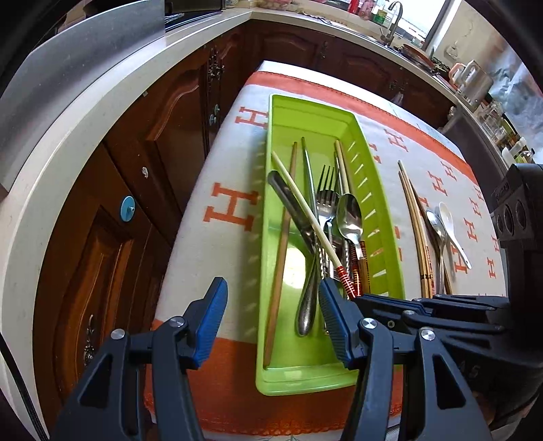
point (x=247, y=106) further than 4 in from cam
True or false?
True
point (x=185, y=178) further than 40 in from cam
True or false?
False
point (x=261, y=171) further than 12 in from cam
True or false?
False
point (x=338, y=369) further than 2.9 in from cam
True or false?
True
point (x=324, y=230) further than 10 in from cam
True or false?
False
